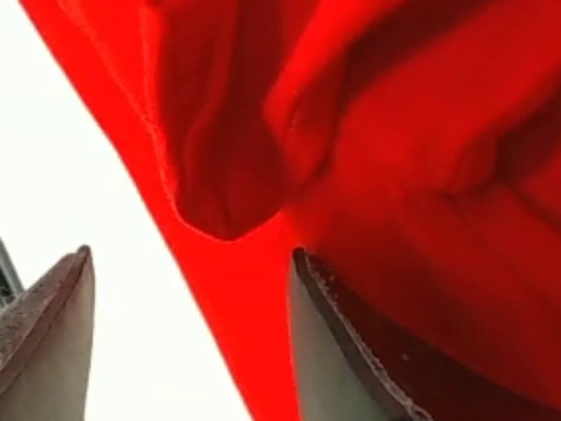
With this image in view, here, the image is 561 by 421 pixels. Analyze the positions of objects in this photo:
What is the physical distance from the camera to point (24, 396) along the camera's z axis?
8.9 centimetres

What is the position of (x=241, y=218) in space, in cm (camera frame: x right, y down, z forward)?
(-0.7, 0.1, 14.5)

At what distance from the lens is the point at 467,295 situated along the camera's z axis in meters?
0.127

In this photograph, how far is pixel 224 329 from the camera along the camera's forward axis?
0.186m

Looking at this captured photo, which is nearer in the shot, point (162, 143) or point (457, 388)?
point (457, 388)

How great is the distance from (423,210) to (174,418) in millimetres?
144

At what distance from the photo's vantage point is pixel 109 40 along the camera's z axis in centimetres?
17.1

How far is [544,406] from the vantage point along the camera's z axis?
0.271 ft

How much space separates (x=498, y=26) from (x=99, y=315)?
0.201 metres

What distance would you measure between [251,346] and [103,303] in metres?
0.104

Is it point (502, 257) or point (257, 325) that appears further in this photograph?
point (257, 325)

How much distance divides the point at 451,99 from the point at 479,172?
1.1 centimetres

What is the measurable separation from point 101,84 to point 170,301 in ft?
0.215

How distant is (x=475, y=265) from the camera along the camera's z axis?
0.123m

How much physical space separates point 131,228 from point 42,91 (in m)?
0.069

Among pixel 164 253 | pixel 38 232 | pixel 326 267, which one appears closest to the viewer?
pixel 326 267

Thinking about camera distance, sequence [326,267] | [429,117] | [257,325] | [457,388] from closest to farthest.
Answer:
[457,388] → [429,117] → [326,267] → [257,325]

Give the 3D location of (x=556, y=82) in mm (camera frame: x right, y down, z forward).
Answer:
(35, -17, 103)

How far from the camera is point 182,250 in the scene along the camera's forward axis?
193 millimetres

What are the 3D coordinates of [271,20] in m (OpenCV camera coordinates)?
(-0.002, -0.034, 0.137)

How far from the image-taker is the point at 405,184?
4.94 inches

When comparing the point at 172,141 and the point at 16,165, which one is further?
the point at 16,165

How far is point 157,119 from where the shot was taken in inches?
5.20
